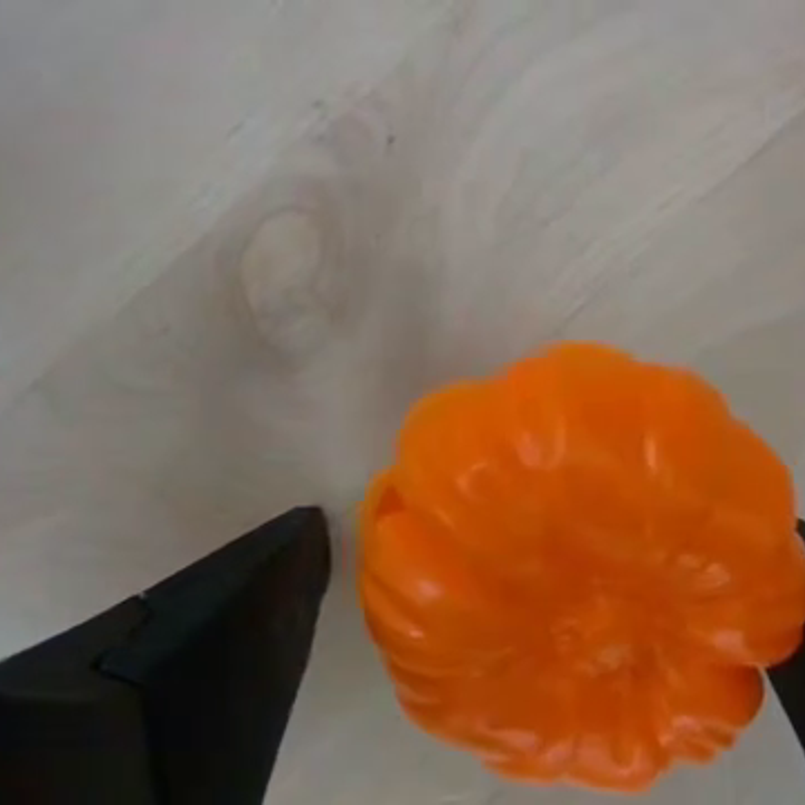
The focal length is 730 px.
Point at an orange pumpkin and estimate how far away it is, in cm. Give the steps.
Location: (586, 589)
Endpoints: (380, 651), (792, 493)
Size in pixels = √((792 - 380)² + (651 - 493)²) = 441 px
Physical size ≈ 4.7 cm
Depth = focal length · physical size / size in pixels = 730 · 4.7 / 441 = 7.8 cm
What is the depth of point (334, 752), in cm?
9.7
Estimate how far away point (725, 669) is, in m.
0.076
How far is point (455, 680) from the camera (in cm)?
7.8
